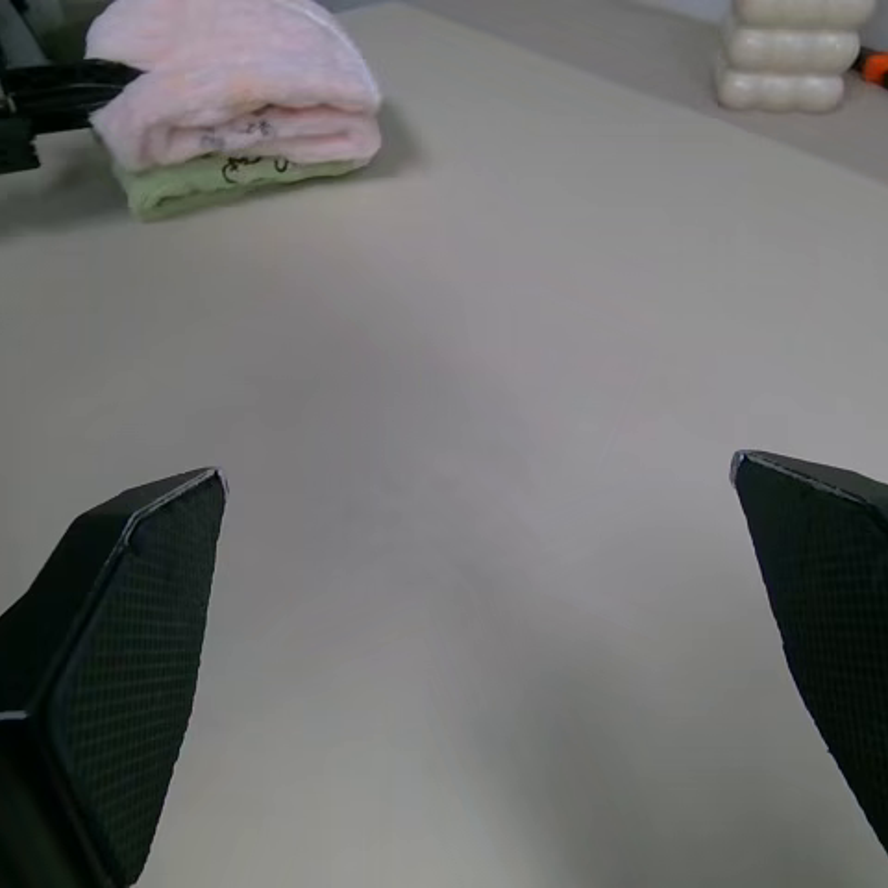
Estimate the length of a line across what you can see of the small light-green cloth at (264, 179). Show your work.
Actual size ≈ 13.9 cm
Opposite edges: (126, 194), (353, 171)
Size in pixels = √((353 − 126)² + (194 − 171)²) = 228 px
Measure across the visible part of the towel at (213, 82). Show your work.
Actual size ≈ 14.1 cm
Opposite edges: (127, 85), (373, 77)
Size in pixels = √((373 − 127)² + (85 − 77)²) = 246 px
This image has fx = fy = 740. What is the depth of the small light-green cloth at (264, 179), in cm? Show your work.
Depth = focal length × actual size ÷ size in pixels = 740 × 13.9 ÷ 228 = 45.1 cm
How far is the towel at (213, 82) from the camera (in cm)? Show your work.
Depth = focal length × actual size ÷ size in pixels = 740 × 14.1 ÷ 246 = 42.4 cm
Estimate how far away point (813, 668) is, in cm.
8.2
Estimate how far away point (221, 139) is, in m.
0.43
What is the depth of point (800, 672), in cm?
8.5
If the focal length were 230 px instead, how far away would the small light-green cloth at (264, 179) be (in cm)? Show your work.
Depth = focal length × actual size ÷ size in pixels = 230 × 13.9 ÷ 228 = 14.0 cm
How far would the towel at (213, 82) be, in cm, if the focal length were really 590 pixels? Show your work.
Depth = focal length × actual size ÷ size in pixels = 590 × 14.1 ÷ 246 = 33.8 cm
